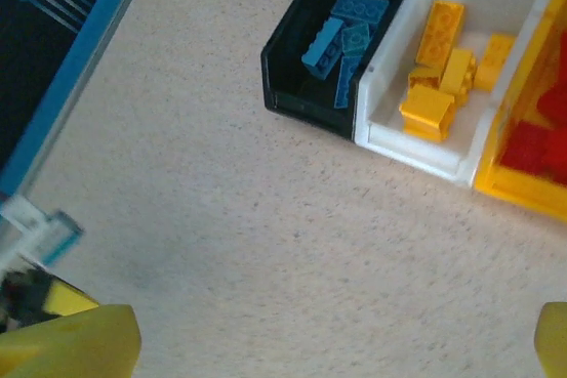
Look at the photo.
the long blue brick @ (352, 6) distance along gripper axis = 0.437 metres.
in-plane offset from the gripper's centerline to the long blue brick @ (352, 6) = 0.023 metres right; 0.042 metres up.
